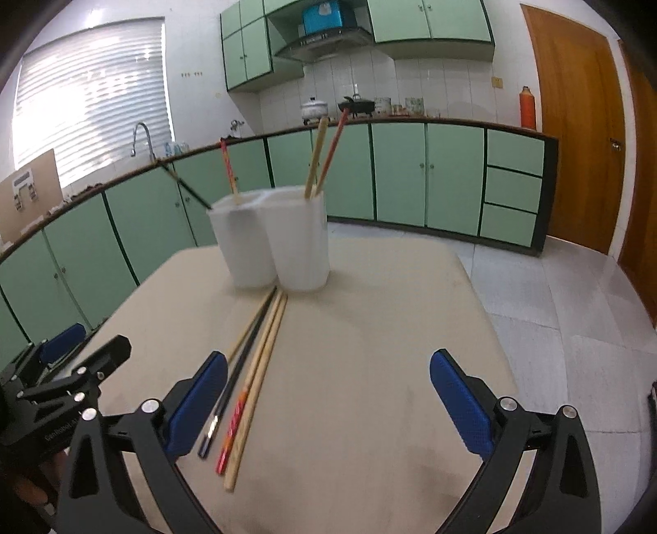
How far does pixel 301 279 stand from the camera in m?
0.317

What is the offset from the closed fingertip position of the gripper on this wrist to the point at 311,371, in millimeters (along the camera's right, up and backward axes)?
(-17, -46, -89)

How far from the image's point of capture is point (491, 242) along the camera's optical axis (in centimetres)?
136.6

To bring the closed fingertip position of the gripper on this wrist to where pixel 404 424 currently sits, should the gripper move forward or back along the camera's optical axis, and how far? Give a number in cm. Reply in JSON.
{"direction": "forward", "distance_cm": 3.3}

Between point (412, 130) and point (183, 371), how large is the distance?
1.589 m

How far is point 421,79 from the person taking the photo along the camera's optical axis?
1404mm

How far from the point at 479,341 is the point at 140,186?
1.642 metres

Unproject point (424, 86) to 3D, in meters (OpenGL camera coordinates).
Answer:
(0.747, 1.511, -1.432)

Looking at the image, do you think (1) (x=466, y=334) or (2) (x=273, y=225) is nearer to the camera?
(1) (x=466, y=334)

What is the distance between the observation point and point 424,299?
11.16 inches

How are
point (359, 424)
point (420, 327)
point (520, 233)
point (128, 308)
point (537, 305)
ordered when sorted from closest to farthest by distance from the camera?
point (359, 424) < point (420, 327) < point (128, 308) < point (537, 305) < point (520, 233)

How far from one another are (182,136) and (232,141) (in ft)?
1.909

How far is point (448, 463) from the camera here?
12.6 cm

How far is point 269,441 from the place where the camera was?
160 millimetres

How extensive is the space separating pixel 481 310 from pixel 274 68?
2.316 meters

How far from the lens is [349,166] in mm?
1636

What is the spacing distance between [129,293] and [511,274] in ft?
7.319

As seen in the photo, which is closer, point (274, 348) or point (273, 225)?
point (274, 348)

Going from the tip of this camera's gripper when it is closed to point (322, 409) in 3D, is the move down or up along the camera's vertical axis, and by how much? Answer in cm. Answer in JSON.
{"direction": "down", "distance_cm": 6.7}

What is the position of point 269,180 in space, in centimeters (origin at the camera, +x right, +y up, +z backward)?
(-51.7, 86.9, -203.4)

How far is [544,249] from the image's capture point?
129.8 centimetres

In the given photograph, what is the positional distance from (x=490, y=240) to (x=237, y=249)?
5.177 ft

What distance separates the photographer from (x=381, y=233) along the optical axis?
5.532 feet

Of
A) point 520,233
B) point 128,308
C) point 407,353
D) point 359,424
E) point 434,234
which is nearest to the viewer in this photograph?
point 359,424

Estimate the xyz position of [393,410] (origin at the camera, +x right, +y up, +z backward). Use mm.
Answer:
(51, -102, -174)

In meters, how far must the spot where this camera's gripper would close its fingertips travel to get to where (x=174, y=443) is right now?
0.091

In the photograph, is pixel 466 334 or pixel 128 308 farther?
pixel 128 308
